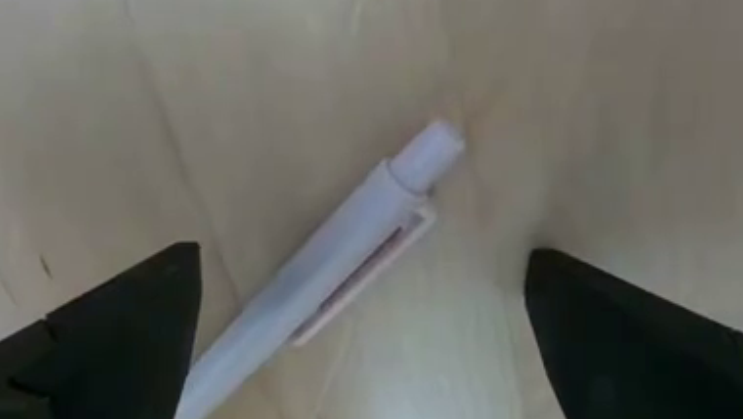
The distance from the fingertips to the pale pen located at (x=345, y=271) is 6 mm.
